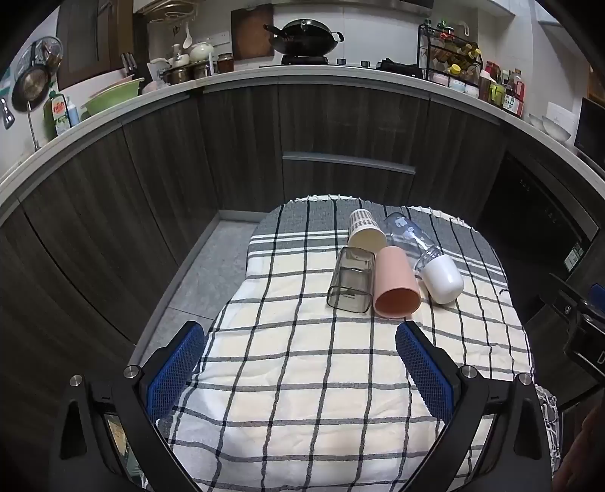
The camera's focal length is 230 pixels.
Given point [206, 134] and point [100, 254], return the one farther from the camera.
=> Point [206, 134].
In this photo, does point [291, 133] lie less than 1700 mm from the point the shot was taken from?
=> Yes.
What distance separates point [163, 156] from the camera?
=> 718 mm.
